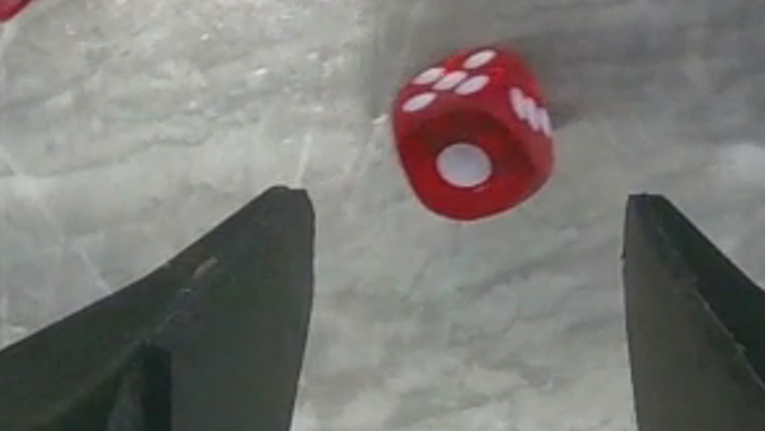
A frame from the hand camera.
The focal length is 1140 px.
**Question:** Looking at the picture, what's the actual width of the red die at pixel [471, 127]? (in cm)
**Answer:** 2.1 centimetres

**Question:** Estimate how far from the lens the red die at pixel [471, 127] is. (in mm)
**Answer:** 152 millimetres

